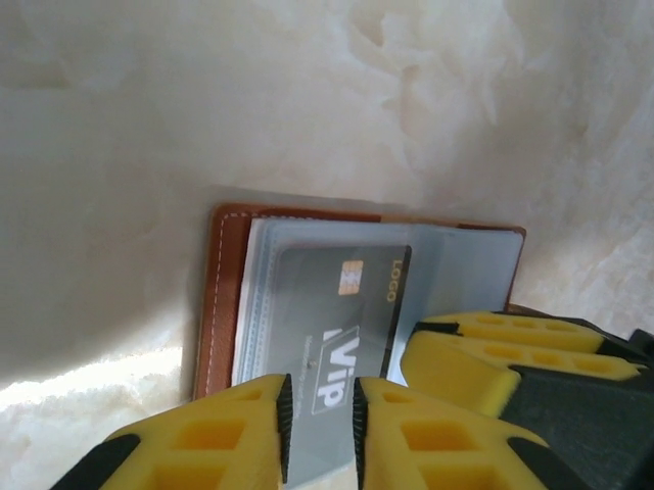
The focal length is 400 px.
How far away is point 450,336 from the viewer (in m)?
0.132

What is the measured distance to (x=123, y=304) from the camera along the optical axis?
98 mm

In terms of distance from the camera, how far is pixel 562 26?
0.174 m

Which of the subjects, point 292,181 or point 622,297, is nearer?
point 292,181

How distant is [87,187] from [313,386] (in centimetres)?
8.6

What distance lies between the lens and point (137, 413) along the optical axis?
0.355 ft

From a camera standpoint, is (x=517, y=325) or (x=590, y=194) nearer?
(x=517, y=325)

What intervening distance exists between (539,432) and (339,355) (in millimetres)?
60

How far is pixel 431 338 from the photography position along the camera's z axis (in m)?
0.131

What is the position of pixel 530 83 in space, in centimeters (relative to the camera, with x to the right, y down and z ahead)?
(9.1, -7.1, 17.2)

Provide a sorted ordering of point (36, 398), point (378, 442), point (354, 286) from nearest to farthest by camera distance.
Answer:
1. point (378, 442)
2. point (36, 398)
3. point (354, 286)

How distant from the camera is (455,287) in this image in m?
0.162

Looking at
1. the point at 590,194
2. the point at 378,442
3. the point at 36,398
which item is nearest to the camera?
the point at 378,442

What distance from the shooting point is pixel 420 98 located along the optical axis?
13.7 centimetres

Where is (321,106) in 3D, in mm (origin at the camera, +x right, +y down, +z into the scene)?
(0, -41, 115)

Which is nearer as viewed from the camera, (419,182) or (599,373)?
(599,373)

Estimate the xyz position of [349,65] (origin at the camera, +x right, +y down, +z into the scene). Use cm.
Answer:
(0.9, -5.3, 11.7)

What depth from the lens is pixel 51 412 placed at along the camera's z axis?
9.6 centimetres

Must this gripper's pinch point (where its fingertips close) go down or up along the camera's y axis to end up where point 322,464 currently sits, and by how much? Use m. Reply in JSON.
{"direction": "down", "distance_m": 0.045}

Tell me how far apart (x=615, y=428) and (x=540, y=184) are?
0.133m

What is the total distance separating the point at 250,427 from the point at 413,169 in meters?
0.107

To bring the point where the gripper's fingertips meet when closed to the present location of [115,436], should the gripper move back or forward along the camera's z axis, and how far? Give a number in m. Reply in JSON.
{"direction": "back", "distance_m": 0.030}

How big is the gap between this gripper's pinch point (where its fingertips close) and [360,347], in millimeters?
46

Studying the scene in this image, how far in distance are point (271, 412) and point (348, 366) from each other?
0.068 meters

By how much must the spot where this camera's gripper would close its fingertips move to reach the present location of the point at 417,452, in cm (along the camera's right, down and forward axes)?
(1.4, -0.4, -3.4)

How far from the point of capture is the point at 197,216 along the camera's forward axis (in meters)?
0.103
